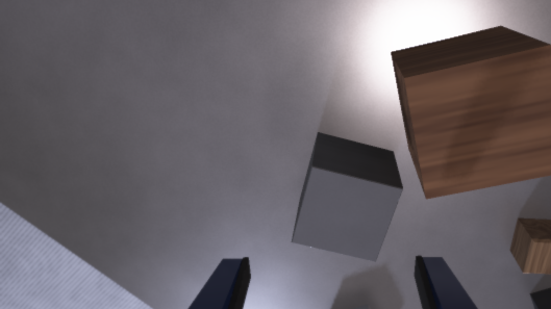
Prompt: distance gripper fingertips→the cube at (477, 109)? Roughly is fine. Don't use digits.
Response: Eight centimetres.

Prompt: distance gripper fingertips→the cube at (541, 246)? Roughly is fine. Don't use digits.
Response: Eleven centimetres.

Prompt: distance gripper fingertips→the block at (347, 198)? Roughly is fine. Don't use digits.
Response: Three centimetres.

Prompt: distance gripper fingertips→pixel (200, 172)? Roughly is fine. Don't use digits.
Response: Nine centimetres.

Prompt: distance gripper fingertips→pixel (303, 95)? Roughly is fine. Don't use digits.
Response: Eight centimetres.

Prompt: distance gripper fingertips→pixel (58, 176)? Roughly is fine. Don't use digits.
Response: Fifteen centimetres.

